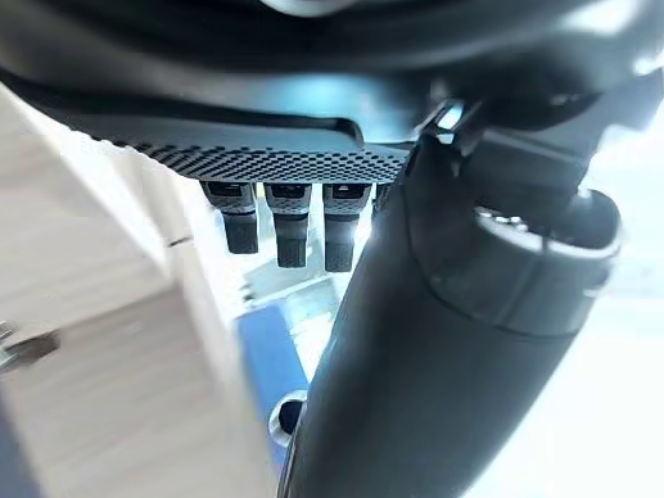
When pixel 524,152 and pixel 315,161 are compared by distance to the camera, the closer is pixel 524,152.
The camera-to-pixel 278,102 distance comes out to 55 mm.
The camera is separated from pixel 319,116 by 58 mm.
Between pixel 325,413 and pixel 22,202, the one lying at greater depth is pixel 22,202.
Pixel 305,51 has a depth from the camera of 48 mm.
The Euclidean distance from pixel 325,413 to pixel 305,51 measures 64 mm.
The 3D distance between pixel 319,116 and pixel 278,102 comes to 6 mm.
